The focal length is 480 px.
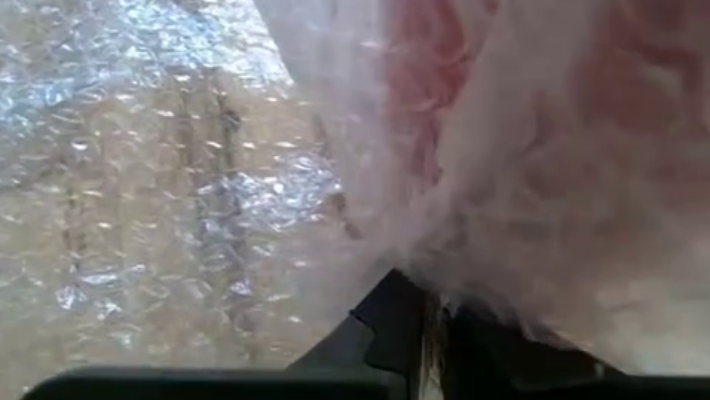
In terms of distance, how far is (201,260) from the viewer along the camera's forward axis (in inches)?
5.05

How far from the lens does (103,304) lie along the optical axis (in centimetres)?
12.3

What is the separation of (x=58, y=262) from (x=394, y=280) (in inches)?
3.65

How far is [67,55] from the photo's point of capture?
6.34 inches

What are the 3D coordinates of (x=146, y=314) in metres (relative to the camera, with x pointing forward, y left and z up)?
(0.123, 0.052, -0.028)

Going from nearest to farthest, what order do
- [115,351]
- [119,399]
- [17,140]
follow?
1. [119,399]
2. [115,351]
3. [17,140]

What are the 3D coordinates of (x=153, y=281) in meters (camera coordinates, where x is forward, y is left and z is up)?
(0.127, 0.051, -0.021)

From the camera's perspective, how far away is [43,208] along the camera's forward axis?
136mm

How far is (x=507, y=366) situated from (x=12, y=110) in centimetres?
15.7

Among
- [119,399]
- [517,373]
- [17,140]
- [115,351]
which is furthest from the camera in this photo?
[17,140]

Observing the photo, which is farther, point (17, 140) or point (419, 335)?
point (17, 140)

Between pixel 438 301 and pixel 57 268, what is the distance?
100 millimetres

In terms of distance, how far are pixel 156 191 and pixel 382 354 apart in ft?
0.326

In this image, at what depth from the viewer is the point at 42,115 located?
5.79 inches

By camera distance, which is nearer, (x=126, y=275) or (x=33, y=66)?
(x=126, y=275)

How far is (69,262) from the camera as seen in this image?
128mm

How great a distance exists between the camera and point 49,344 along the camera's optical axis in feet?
0.386

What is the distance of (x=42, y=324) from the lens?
12.0cm

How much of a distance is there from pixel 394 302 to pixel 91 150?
4.31 inches

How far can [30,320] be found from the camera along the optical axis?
120mm

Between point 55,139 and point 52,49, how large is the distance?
1.51 inches

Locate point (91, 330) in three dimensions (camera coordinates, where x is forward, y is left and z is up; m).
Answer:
(0.120, 0.064, -0.032)
